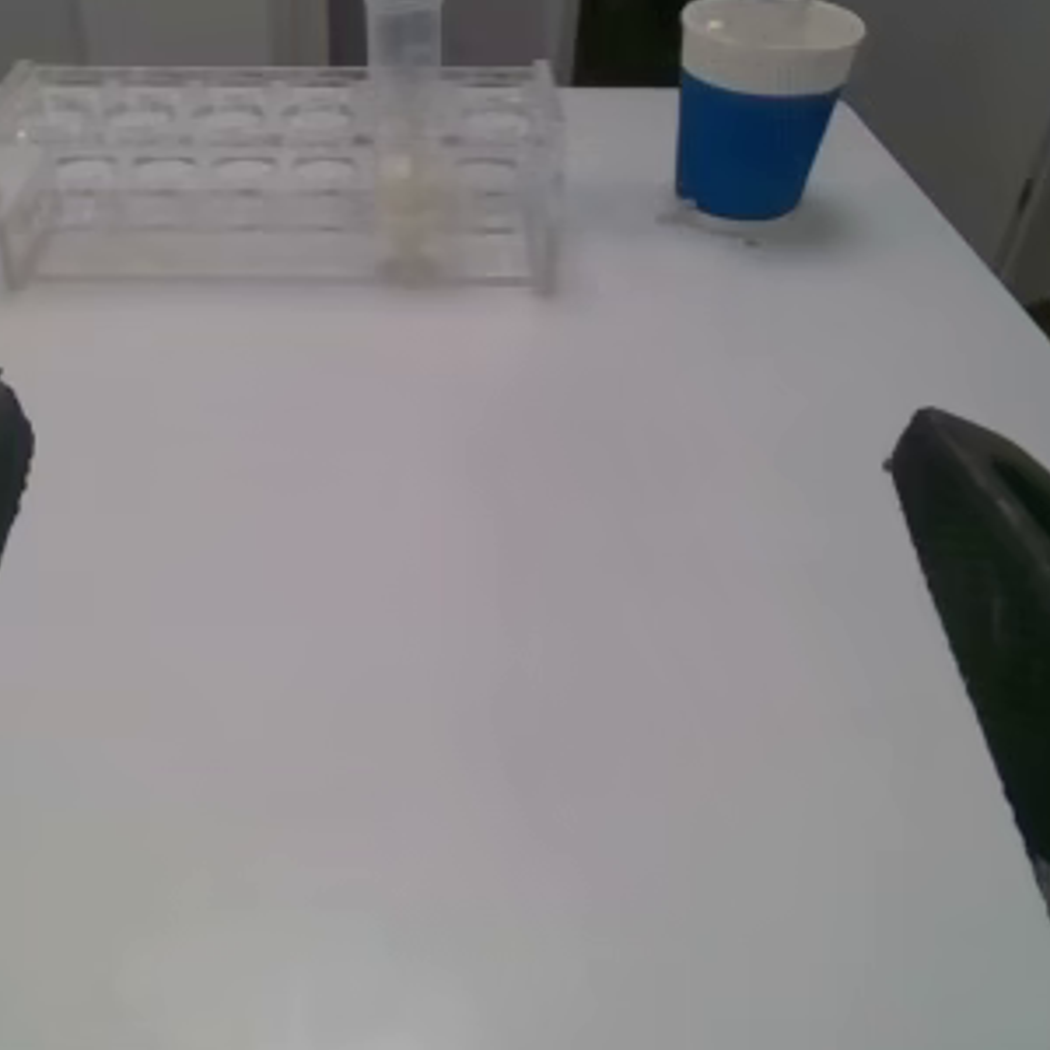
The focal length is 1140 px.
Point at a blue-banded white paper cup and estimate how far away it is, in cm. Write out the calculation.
Pixel: (775, 40)
Endpoints: (680, 85), (837, 93)
Apparent span = √((837 - 680)² + (93 - 85)²) = 157 px
True span ≈ 6.7 cm
Depth = focal length · true span / apparent span = 1140 · 6.7 / 157 = 48.6 cm
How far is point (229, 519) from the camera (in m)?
0.38
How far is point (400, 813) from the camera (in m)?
0.29
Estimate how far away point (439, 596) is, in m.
0.35
